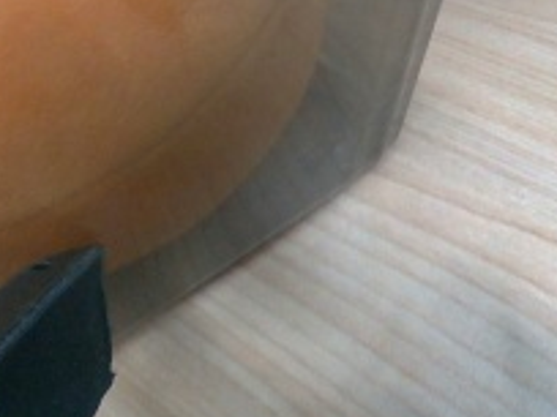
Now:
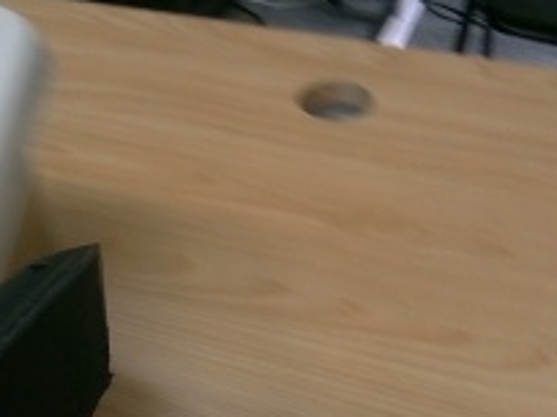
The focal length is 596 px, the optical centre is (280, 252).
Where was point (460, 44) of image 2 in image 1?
out of view
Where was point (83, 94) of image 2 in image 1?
out of view
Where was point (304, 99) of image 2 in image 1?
out of view
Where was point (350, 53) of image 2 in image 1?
out of view
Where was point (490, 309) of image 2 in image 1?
out of view
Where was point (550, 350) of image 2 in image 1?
out of view
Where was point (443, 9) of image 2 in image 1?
out of view
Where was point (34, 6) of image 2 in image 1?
out of view
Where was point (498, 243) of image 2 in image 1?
out of view
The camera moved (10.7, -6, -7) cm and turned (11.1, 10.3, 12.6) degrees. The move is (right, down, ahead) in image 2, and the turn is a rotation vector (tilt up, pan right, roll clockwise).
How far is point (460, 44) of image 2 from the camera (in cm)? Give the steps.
In image 1: out of view, so can't triangulate
Estimated depth ≈ 105.9 cm
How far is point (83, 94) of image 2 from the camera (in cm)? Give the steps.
In image 1: out of view, so can't triangulate
Estimated depth ≈ 40.7 cm
